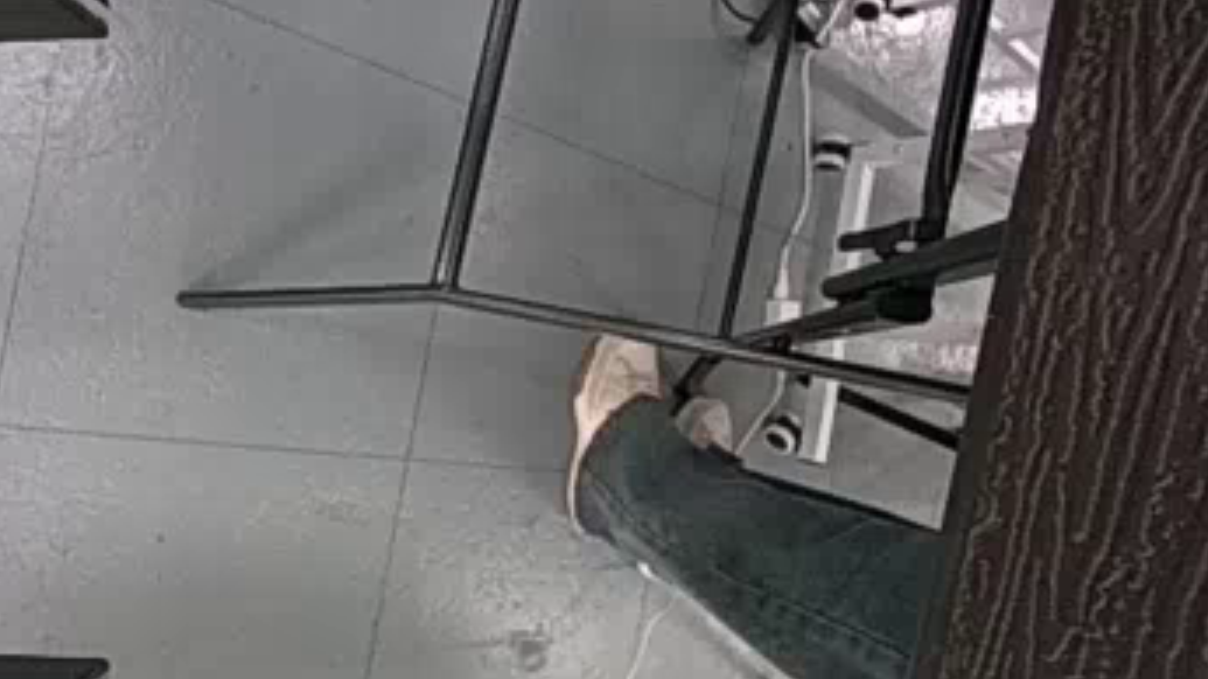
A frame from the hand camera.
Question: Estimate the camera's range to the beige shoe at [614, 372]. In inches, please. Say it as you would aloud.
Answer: thirty-seven inches

